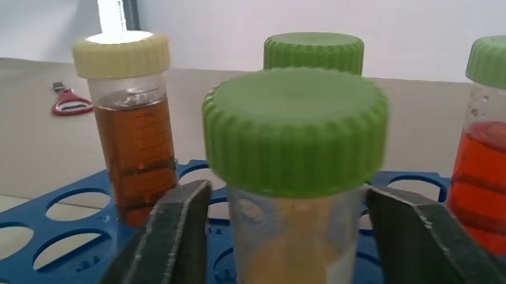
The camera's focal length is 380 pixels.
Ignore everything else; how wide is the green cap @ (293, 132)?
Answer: 3.4cm.
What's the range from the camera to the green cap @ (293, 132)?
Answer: 6.3cm.
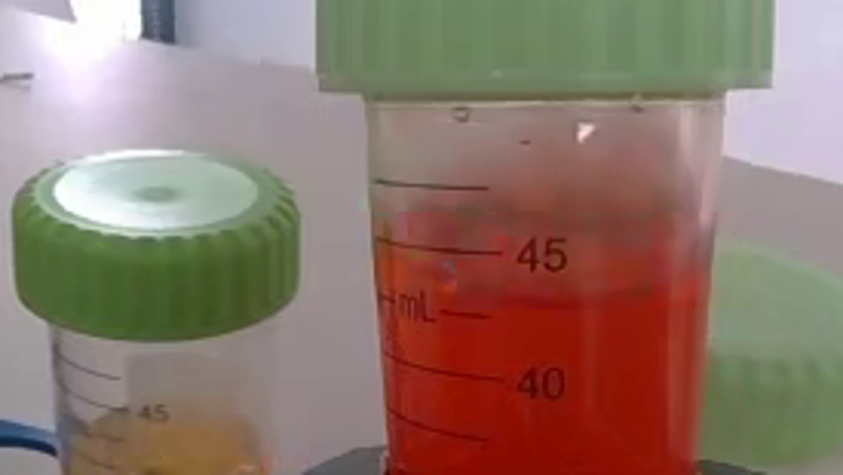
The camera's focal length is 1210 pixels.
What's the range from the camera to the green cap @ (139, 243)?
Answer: 14.0cm.
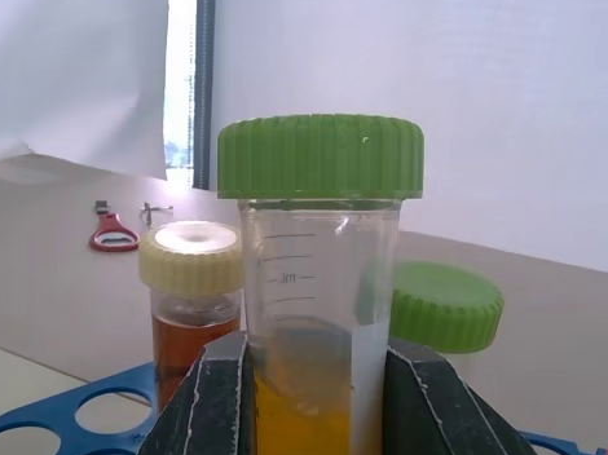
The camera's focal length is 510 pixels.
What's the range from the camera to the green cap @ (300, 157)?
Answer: 7.2cm.
